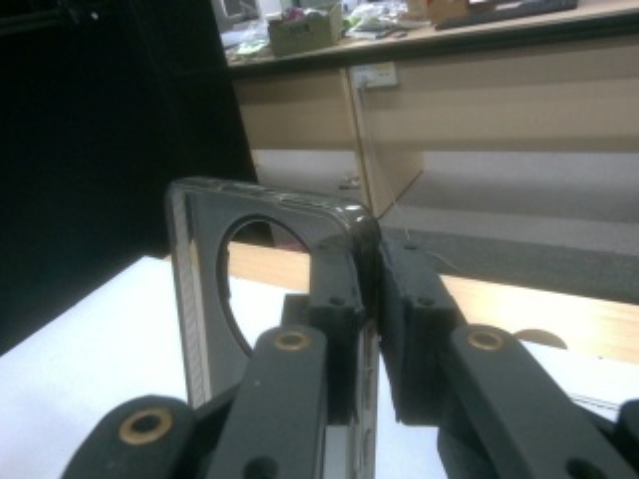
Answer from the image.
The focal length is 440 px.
Could you estimate how far pixel 510,424 is from the camera (centimetres)? Digits only. Answer: 5
How far away from the viewer does pixel 188,26 sit (centimetres)? Digits only. Answer: 135
Pixel 600,58 — depth (centimetres)? Digits only. Answer: 128
